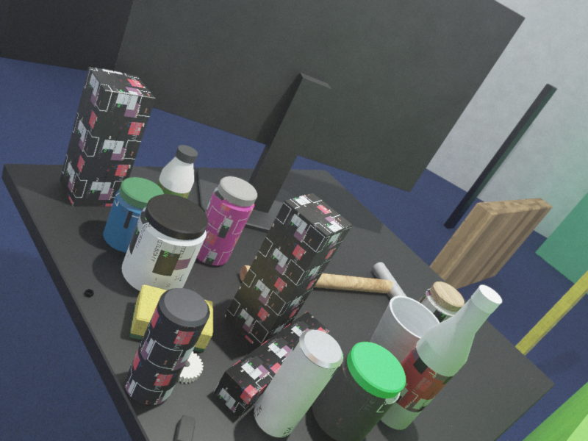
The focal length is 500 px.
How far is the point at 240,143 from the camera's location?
2.82 m

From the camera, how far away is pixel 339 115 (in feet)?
3.02

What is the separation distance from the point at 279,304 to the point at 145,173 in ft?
1.37

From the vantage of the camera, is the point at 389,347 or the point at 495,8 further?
the point at 495,8

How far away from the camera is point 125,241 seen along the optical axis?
71.0 cm

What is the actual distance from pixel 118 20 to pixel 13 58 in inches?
21.45

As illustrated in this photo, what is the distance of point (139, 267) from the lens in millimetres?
657

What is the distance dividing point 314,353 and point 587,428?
0.25m

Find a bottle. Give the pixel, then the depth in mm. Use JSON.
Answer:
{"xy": [439, 357], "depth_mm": 619}

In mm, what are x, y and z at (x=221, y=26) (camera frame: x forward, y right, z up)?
(786, -113, 302)

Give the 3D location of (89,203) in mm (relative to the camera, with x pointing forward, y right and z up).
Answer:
(773, -314, 25)

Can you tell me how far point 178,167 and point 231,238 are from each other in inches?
5.18

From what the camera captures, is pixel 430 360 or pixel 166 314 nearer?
pixel 166 314

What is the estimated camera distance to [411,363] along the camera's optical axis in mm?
649

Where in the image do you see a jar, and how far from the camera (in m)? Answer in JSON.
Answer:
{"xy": [359, 392], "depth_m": 0.580}

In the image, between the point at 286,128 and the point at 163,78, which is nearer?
the point at 163,78

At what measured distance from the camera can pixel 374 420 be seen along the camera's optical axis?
0.60 meters

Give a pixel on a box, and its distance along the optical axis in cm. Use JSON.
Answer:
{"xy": [287, 267], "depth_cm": 63.3}

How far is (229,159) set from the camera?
2.59m

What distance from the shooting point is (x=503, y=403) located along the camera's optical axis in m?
0.84
